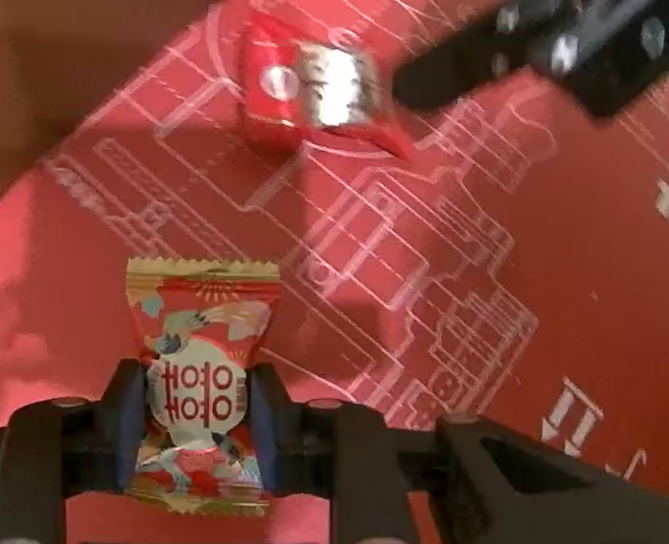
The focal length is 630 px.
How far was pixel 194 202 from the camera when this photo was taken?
21.6 cm

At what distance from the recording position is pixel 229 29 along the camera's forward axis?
24.5 cm

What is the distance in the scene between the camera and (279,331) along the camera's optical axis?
20.8 centimetres

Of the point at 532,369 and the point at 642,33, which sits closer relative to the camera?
the point at 642,33

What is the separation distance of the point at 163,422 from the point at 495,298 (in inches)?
5.41

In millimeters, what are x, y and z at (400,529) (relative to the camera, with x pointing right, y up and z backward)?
(9, -31, -70)

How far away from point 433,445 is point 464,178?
15.7cm

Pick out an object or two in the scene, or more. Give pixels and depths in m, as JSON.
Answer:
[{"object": "red mat", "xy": [589, 277], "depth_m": 0.245}]

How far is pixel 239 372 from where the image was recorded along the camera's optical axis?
0.487 ft

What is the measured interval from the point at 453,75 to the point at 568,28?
0.143ft

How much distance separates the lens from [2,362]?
18.2cm

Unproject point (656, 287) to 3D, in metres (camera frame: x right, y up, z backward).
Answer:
(0.145, -0.009, -0.253)

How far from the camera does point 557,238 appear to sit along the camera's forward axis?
0.248 metres

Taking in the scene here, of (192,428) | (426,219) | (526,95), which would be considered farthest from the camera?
(526,95)

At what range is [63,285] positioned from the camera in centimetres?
19.5

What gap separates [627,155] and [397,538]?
0.855ft

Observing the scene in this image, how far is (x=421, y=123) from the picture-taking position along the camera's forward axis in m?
0.250
